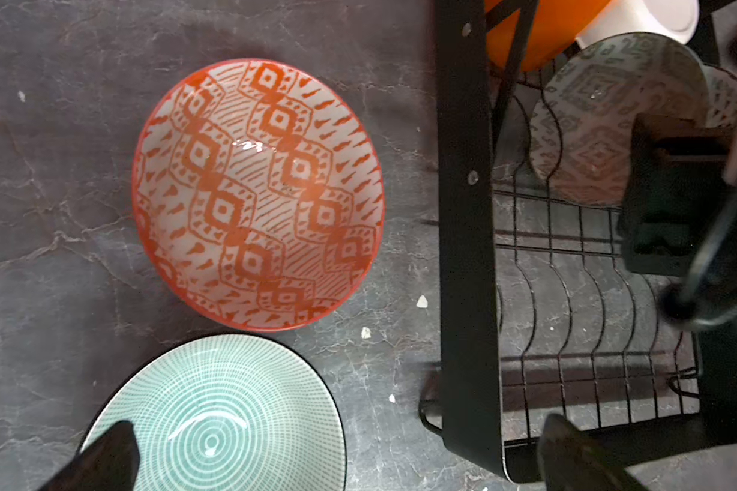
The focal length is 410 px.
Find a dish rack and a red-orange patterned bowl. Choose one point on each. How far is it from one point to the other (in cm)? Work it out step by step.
Dish rack: pixel (557, 337), depth ≈ 33.1 cm
Red-orange patterned bowl: pixel (257, 179), depth ≈ 22.9 cm
Gap in the image plane ≈ 25.1 cm
Depth gap = 33.1 - 22.9 = 10.2 cm
Distance = sqrt(gap in the image plane^2 + depth gap^2) = sqrt(25.1^2 + 10.2^2) = 27.1 cm
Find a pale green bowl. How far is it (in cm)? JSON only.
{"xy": [229, 407], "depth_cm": 21.6}
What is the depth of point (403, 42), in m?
0.319
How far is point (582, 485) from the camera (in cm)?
7.8
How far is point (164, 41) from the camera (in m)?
0.247
